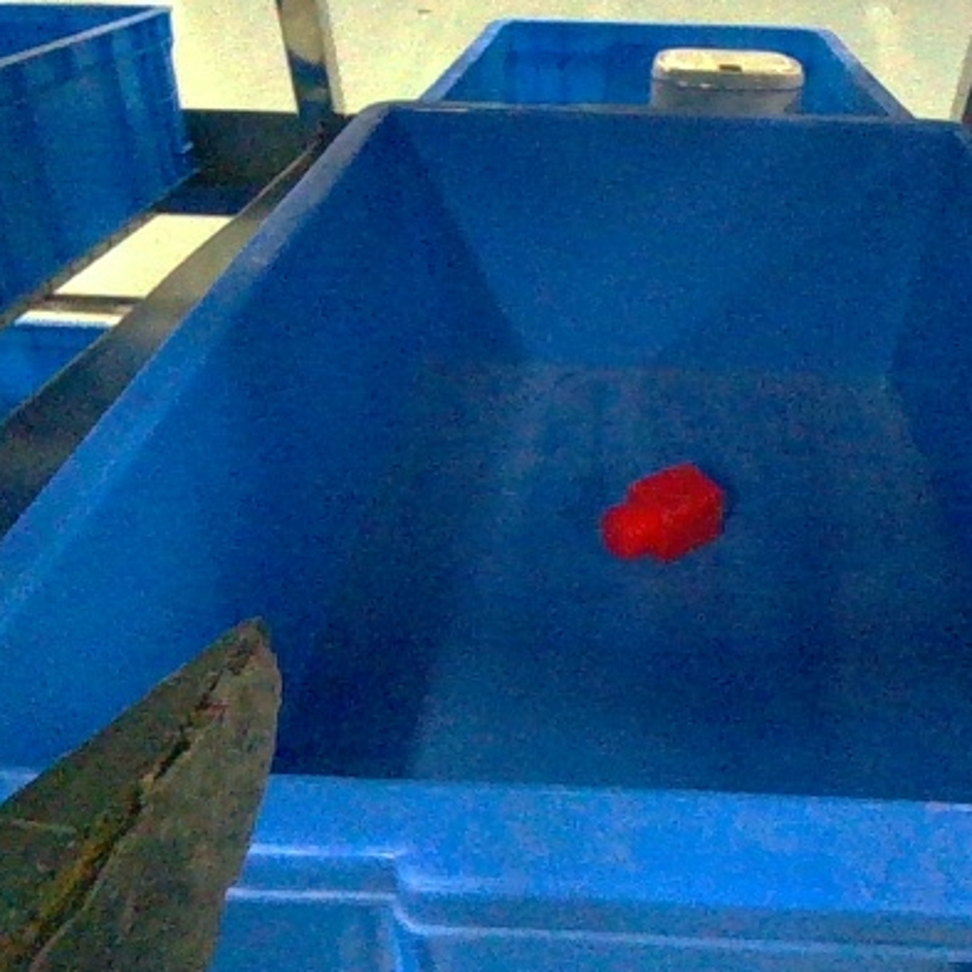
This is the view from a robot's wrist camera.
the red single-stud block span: 2.6 inches.
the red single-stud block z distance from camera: 19.4 inches.
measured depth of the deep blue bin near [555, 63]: 38.3 inches.
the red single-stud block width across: 1.7 inches.
